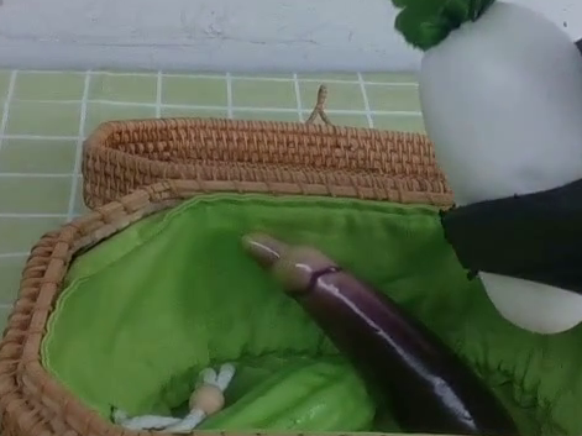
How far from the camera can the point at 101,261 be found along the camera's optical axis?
17.88 inches

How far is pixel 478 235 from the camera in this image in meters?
0.320

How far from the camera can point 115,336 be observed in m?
0.478

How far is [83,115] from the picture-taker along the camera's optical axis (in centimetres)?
74.2

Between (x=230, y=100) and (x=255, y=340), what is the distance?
295mm

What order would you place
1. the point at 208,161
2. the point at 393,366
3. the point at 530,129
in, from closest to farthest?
the point at 530,129 → the point at 393,366 → the point at 208,161

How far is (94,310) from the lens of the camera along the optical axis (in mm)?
457

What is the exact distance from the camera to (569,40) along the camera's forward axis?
1.073 feet

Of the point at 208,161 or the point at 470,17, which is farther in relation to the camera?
the point at 208,161

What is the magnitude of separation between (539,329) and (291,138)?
315 millimetres

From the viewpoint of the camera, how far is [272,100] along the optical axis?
78.2 cm

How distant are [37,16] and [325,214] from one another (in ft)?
1.141

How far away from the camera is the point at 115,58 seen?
78.8cm

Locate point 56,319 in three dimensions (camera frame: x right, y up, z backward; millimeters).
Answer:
(-86, -37, -422)

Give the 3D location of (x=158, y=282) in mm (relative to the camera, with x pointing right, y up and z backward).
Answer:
(-56, -28, -486)

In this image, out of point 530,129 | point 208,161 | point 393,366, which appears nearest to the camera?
point 530,129

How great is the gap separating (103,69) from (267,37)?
0.116 meters

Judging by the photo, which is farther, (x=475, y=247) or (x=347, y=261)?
(x=347, y=261)

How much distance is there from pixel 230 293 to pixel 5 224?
0.639ft

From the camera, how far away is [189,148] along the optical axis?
2.123 ft

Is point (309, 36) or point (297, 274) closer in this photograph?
point (297, 274)

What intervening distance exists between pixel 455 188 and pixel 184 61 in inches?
19.48

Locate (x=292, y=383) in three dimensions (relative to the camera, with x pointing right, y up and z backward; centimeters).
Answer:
(0.1, -7.0, -47.7)
